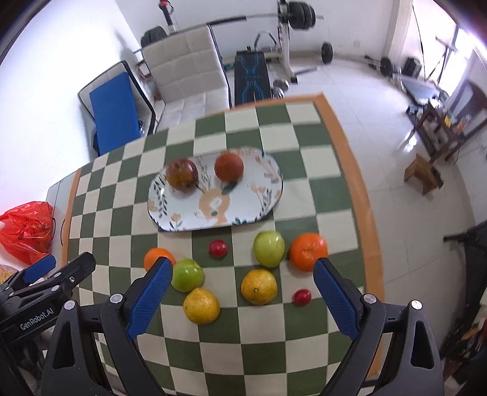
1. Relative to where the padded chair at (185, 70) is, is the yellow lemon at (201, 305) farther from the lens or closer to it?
Closer
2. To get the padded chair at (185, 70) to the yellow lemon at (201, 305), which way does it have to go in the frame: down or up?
Down
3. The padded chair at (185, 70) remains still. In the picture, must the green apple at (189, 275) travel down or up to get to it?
Up
